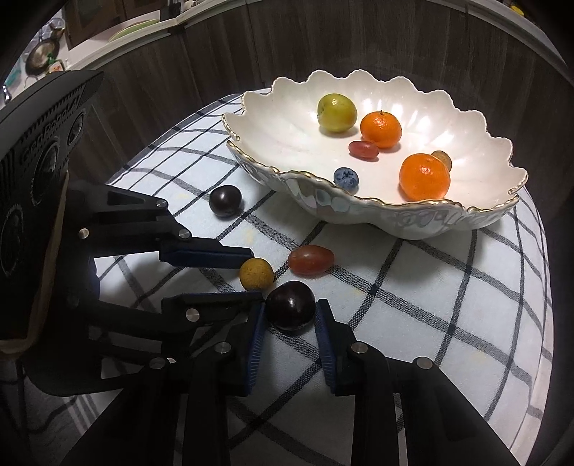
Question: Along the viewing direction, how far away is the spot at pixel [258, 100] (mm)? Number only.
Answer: 207

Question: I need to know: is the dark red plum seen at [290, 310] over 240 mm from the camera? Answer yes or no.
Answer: no

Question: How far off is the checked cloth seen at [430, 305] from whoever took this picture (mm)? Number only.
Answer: 121

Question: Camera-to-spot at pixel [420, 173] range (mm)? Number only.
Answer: 144

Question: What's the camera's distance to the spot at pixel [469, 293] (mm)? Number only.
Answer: 118

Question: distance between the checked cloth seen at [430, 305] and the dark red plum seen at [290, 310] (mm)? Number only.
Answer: 92

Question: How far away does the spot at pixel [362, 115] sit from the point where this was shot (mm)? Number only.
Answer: 252

